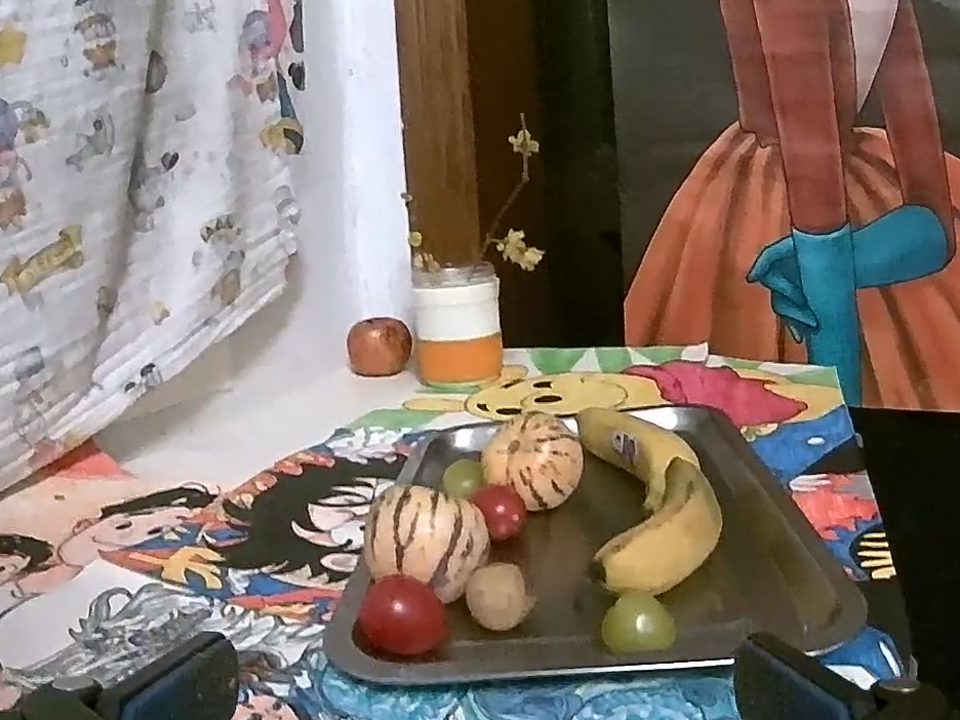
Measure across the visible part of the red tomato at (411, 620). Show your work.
Actual size ≈ 3.3 cm
Edge pixels: (361, 609), (446, 629)
Size in the image = √((446 - 361)² + (629 - 609)²) = 87 px
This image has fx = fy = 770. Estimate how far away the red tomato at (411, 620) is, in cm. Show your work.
Depth = focal length · actual size / size in the image = 770 · 3.3 / 87 = 29.2 cm
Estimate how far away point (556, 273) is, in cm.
97.4
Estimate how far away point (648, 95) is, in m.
0.851
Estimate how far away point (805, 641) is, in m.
0.252
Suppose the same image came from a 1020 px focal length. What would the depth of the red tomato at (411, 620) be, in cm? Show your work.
Depth = focal length · actual size / size in the image = 1020 · 3.3 / 87 = 38.7 cm
